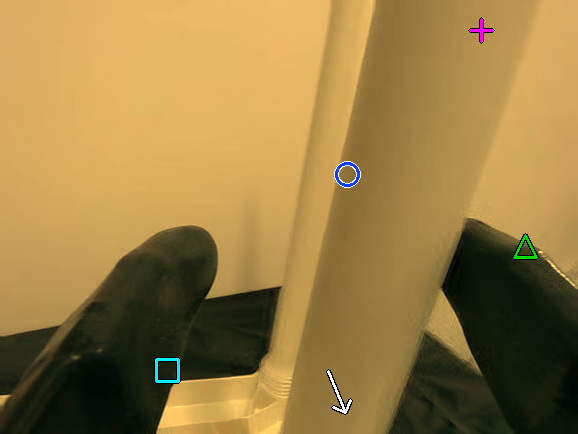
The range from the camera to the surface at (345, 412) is 8.9 cm.
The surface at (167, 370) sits 7.0 cm from the camera.
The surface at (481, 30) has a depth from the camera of 6.1 cm.
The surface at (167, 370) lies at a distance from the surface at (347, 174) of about 5.3 cm.
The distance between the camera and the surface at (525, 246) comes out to 7.2 cm.
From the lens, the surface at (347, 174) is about 7.7 cm away.
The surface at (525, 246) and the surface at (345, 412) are 5.6 cm apart.
